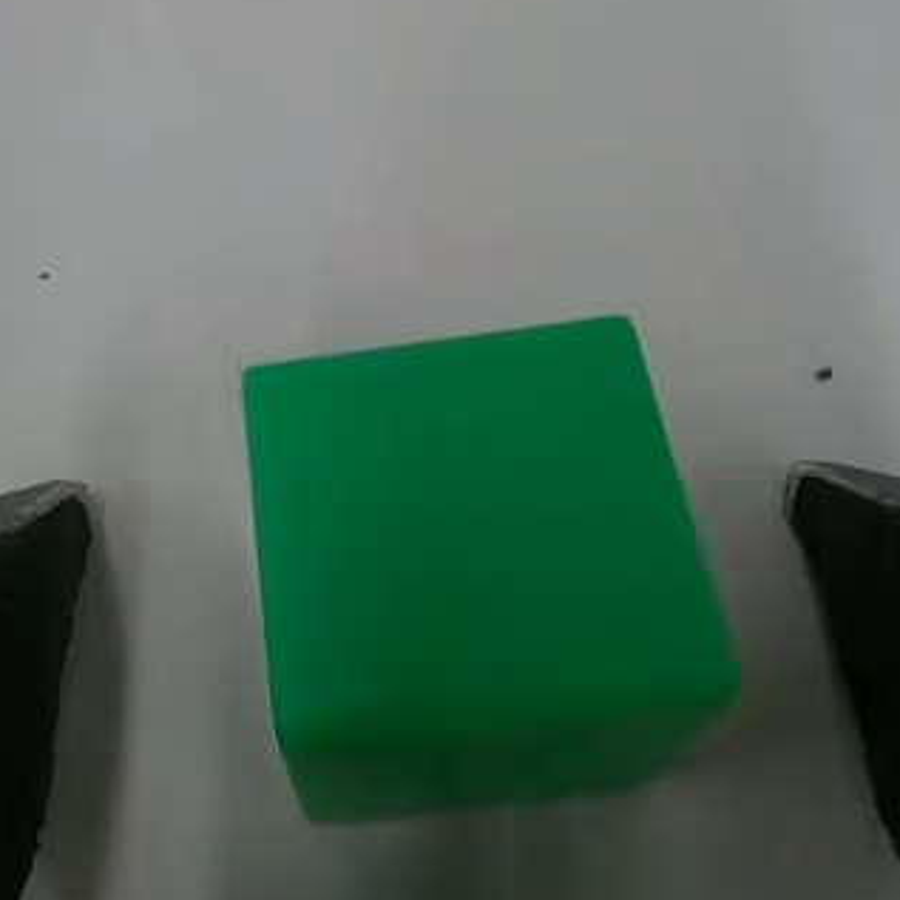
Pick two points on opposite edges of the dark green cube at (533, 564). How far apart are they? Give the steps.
Actual size ≈ 2.9 cm
Endpoints: (262, 601), (695, 543)
Size in the image = √((695 - 262)² + (601 - 543)²) = 437 px
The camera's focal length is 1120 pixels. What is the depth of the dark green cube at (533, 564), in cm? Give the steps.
Distance from the camera = focal length · actual size / size in the image = 1120 · 2.9 / 437 = 7.4 cm
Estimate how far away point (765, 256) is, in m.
0.111
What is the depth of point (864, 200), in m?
0.114
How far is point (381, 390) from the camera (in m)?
0.081
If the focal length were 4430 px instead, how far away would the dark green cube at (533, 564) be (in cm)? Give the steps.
Distance from the camera = focal length · actual size / size in the image = 4430 · 2.9 / 437 = 29.4 cm
